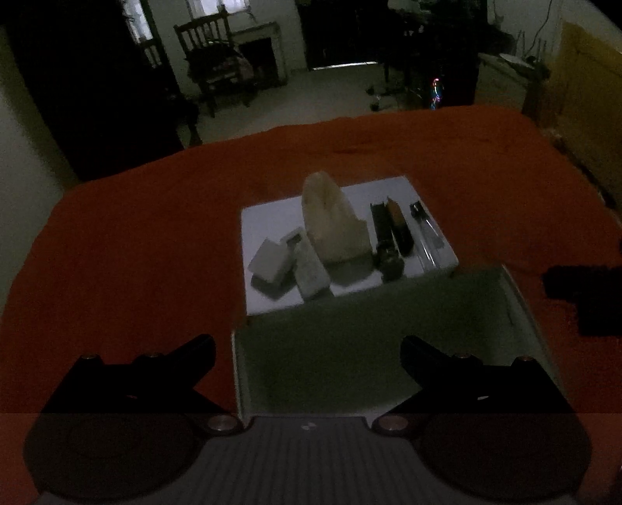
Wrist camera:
### Estimate how far from the lens the surface at column 292, row 182 is.
66.0 centimeters.

### Okay, the surface at column 395, row 154 versus the surface at column 224, row 266: which one's closer to the camera?
The surface at column 224, row 266.

### The surface at column 349, row 145 is how far from the camera?
72.7 centimeters.

### From the camera, how far is the surface at column 252, row 174?
70.3 centimeters.

### What is the distance between the camera and the surface at column 394, row 357?
39.0 centimeters.

